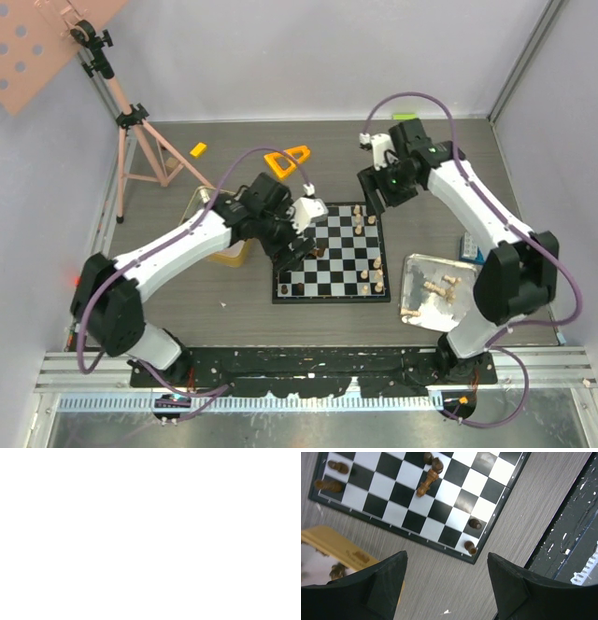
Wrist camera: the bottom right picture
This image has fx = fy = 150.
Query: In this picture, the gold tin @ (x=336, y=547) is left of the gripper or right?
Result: left
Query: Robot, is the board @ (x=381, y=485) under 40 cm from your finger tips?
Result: Yes
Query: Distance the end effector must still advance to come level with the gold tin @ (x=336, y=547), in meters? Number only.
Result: 0.049
